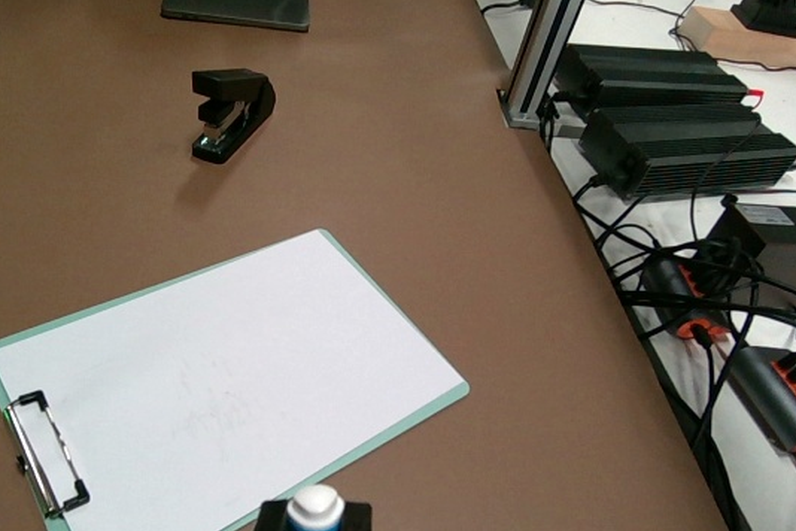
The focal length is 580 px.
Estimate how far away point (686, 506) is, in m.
0.43
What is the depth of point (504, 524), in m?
0.40
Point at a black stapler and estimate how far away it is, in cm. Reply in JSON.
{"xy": [239, 105], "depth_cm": 61.9}
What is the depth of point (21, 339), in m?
0.43
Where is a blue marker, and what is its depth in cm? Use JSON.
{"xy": [315, 510], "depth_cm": 14.5}
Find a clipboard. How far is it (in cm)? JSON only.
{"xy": [212, 391], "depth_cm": 42.8}
